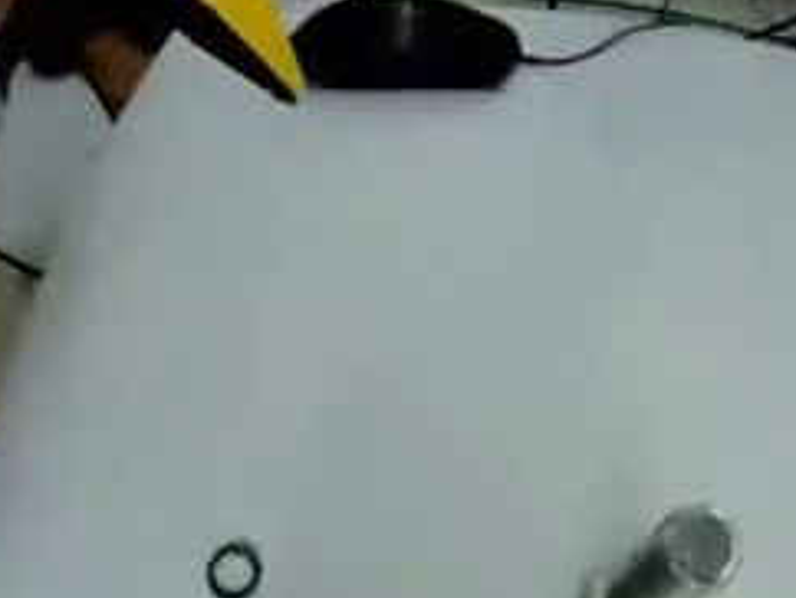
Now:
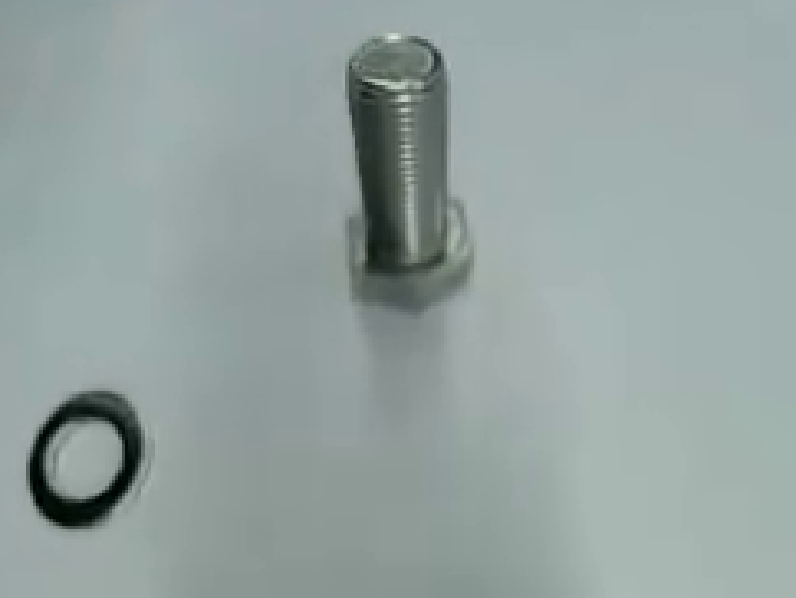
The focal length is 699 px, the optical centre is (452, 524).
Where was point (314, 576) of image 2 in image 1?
out of view
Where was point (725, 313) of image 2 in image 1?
out of view
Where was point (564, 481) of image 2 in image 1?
out of view
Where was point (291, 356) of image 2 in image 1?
out of view
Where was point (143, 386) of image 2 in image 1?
out of view
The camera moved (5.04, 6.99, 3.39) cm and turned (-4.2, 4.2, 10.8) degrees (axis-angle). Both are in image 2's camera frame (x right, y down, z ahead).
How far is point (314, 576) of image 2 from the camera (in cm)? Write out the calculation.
Match in image 1: out of view, so can't triangulate
Estimated depth ≈ 14.9 cm
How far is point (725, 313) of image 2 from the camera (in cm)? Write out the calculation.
Match in image 1: out of view, so can't triangulate
Estimated depth ≈ 16.8 cm
